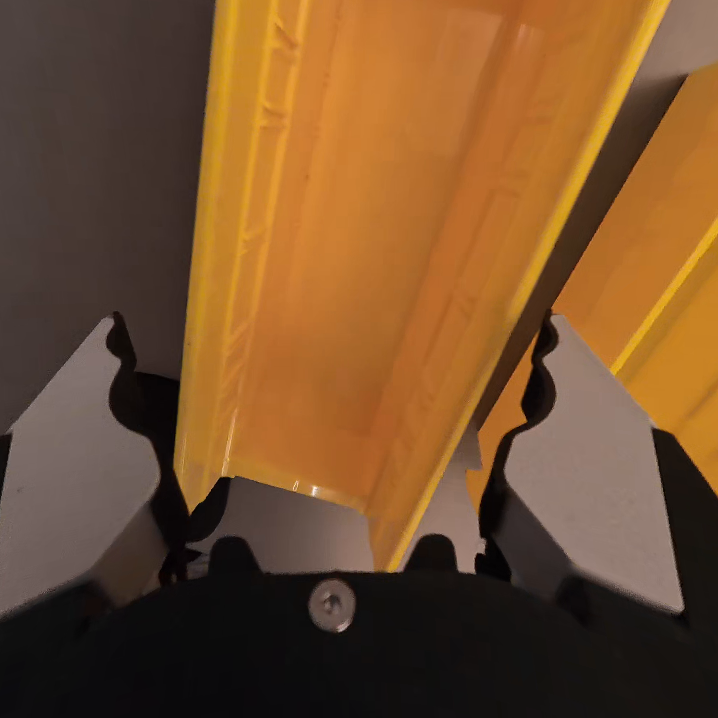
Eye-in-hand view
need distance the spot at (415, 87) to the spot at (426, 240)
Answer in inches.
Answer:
3.0
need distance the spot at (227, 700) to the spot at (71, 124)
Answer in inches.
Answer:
13.0
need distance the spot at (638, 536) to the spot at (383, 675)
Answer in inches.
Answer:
1.8
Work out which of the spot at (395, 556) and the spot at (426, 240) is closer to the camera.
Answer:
spot at (395, 556)
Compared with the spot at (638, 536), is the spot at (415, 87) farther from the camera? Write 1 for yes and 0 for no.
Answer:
1
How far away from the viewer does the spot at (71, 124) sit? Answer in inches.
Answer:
9.6
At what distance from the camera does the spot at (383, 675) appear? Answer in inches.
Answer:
1.9
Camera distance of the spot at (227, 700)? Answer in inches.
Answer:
1.8
